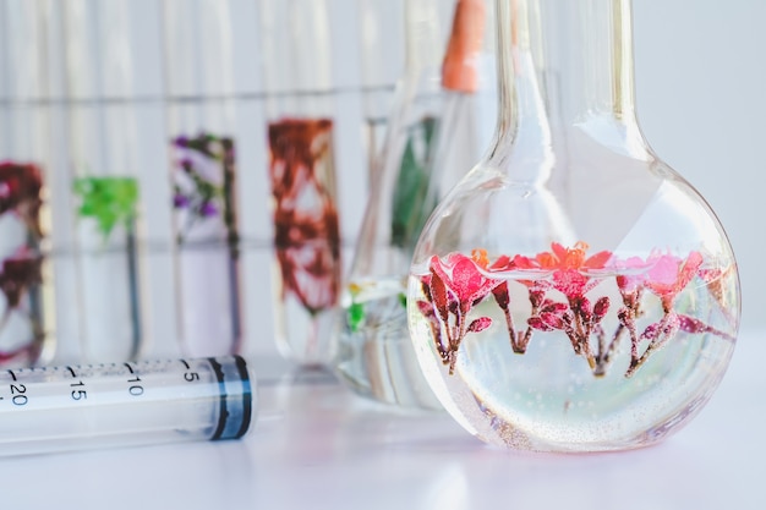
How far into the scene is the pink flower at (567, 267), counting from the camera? around 16.2 inches
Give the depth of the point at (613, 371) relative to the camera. around 15.9 inches
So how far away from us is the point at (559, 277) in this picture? around 16.0 inches
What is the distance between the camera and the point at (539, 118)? around 17.3 inches
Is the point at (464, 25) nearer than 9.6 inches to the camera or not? no
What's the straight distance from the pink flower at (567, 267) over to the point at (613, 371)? around 1.2 inches
